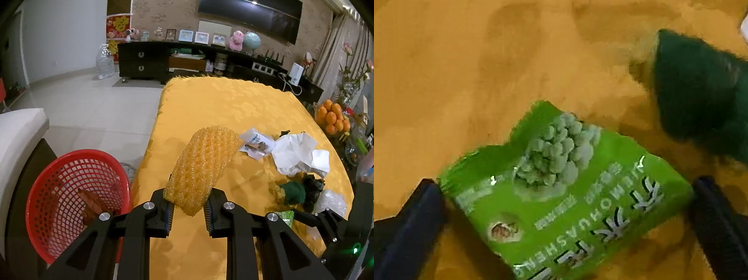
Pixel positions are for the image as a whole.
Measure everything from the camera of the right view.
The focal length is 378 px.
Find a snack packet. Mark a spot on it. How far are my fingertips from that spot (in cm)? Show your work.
Where the fingertips would meet: pixel (569, 192), depth ≈ 12.9 cm
Snack packet: pixel (563, 206), depth ≈ 10.1 cm
Forward = object depth - fingertip depth = 10.1 - 12.9 = -2.8 cm
Right of the fingertips ≈ -0.2 cm
Down from the fingertips ≈ -0.4 cm
Distance = √(forward² + right² + down²) = √((-2.8)² + (-0.2)² + (-0.4)²) = 2.8 cm
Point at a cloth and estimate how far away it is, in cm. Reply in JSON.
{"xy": [727, 108], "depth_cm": 11.0}
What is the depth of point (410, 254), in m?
0.083
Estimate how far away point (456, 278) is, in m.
0.103
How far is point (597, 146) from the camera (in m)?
0.106
